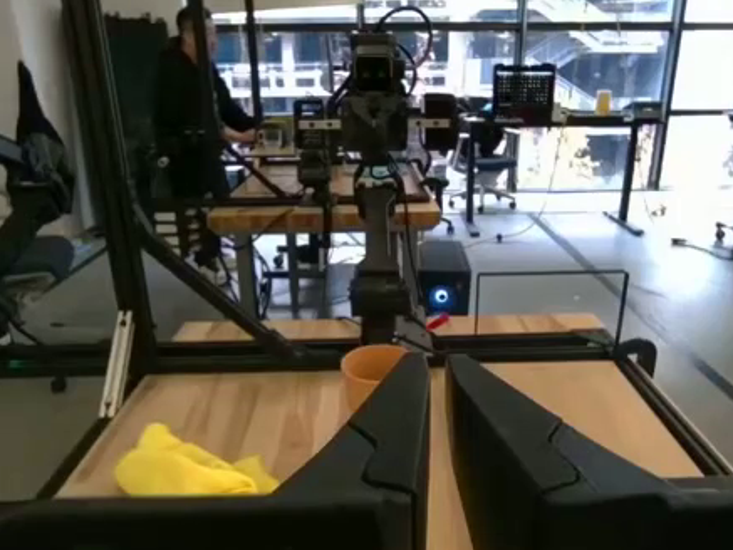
<question>the point at (418, 228) or the point at (441, 334) nearer to camera</question>
<answer>point at (441, 334)</answer>
<question>The point at (431, 272) to the point at (418, 228), how far? [meters] Roughly is fine.</question>
<answer>0.5</answer>
<question>Depth-wise, which is further back, the point at (307, 243) or the point at (309, 440)?</question>
<answer>point at (307, 243)</answer>
<question>Judging from the image, how far is the point at (307, 243) from the point at (441, 334)? [meters] Roughly is fine.</question>
<answer>2.6</answer>
